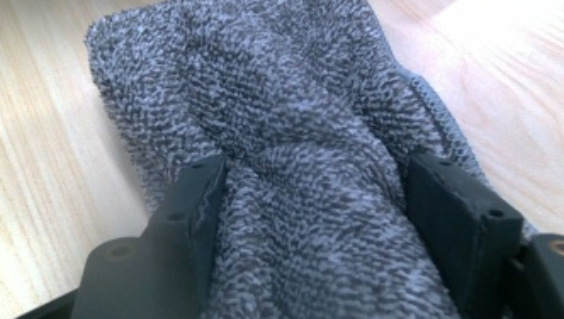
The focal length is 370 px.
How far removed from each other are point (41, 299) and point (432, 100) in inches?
4.95

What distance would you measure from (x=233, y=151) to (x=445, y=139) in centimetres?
5.7

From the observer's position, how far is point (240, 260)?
0.08 metres

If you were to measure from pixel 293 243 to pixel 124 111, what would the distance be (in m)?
0.06

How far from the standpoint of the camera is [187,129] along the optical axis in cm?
10.1

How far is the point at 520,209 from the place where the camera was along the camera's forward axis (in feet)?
0.37

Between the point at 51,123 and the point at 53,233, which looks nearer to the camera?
the point at 53,233

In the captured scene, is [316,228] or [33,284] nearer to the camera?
[316,228]

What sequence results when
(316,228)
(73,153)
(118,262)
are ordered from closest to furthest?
(118,262) < (316,228) < (73,153)

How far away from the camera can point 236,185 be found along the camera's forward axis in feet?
0.31

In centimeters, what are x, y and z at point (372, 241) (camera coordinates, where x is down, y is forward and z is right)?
(1.8, 7.9, 2.0)

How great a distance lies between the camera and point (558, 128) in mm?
128

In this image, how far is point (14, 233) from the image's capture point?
0.12 metres

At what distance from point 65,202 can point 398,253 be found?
110 millimetres

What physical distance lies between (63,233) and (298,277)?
3.33 inches

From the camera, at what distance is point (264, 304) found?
0.08 meters

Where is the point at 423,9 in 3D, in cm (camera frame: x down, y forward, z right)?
(-7.0, 16.9, 6.6)

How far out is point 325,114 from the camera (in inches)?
3.85

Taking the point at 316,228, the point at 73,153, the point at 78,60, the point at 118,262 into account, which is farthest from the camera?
the point at 78,60

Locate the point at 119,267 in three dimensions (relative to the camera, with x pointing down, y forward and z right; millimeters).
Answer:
(18, 60, -27)

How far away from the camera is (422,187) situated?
0.09m

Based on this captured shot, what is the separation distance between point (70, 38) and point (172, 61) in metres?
0.09

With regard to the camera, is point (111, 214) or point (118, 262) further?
point (111, 214)
